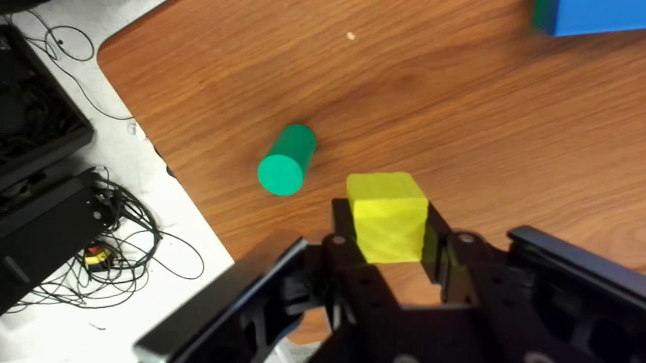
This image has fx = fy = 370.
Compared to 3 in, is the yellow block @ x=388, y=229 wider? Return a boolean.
false
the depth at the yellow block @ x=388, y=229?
approximately 15.0 cm
